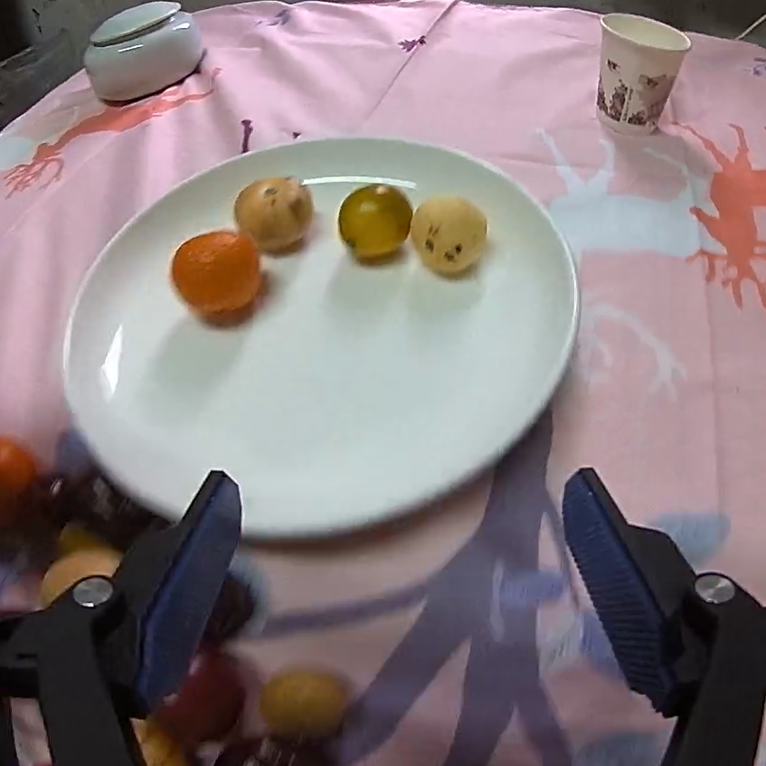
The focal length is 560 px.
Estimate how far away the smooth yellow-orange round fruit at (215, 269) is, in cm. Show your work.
True size ≈ 4.3 cm
Edge pixels: (215, 231), (215, 316)
Apparent size = 316 − 231 = 85 px
Distance = focal length × true size ÷ apparent size = 560 × 4.3 ÷ 85 = 28.3 cm
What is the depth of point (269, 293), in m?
0.29
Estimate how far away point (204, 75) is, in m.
0.53
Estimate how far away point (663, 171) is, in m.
0.35
